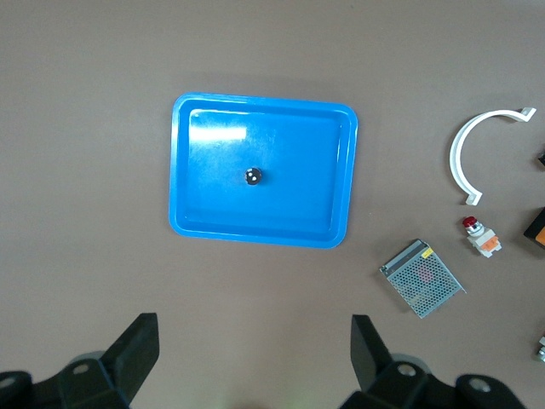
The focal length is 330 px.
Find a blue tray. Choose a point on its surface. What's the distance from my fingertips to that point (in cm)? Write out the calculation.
Where the fingertips would meet: at (254, 333), depth ~ 16.4 cm
Blue tray: at (261, 166), depth ~ 63.1 cm
Forward = object depth - fingertip depth = 63.1 - 16.4 = 46.7 cm
Right of the fingertips ~ -1.5 cm
Down from the fingertips ~ -14.2 cm
Distance = sqrt(forward**2 + right**2 + down**2) = sqrt(46.7**2 + (-1.5)**2 + (-14.2)**2) = 48.8 cm
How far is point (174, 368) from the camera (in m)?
0.702
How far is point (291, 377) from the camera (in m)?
0.700
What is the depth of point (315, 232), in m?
0.645
